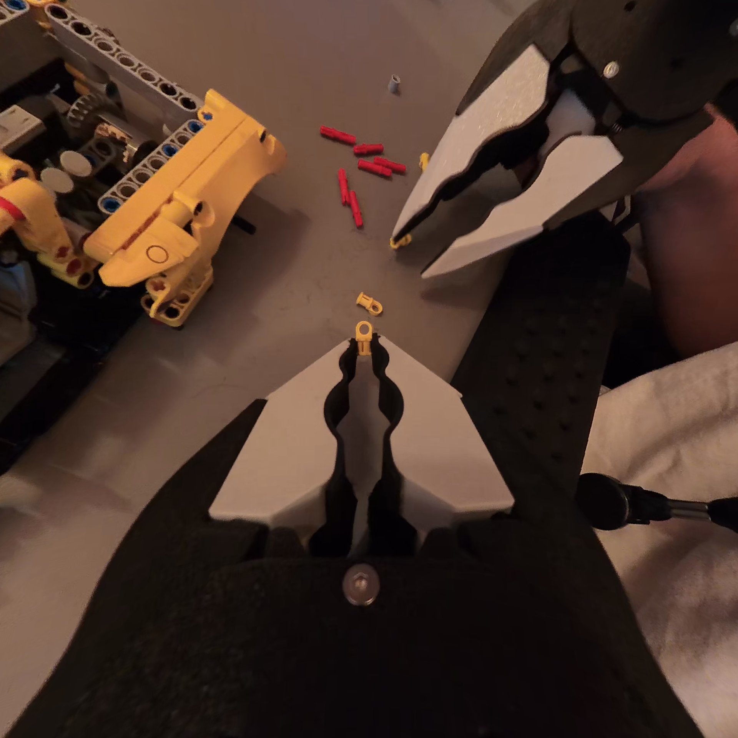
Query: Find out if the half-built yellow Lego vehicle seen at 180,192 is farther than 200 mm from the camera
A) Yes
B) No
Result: B) No
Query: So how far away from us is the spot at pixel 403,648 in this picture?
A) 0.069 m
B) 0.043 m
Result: B) 0.043 m
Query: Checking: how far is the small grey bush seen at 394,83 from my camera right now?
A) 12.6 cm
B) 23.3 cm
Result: B) 23.3 cm
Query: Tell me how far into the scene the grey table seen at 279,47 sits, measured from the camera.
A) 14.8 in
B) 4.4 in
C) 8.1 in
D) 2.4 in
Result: C) 8.1 in
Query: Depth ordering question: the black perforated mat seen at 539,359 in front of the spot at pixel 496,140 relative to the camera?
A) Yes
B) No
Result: B) No
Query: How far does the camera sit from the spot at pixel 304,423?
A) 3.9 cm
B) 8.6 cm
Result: B) 8.6 cm
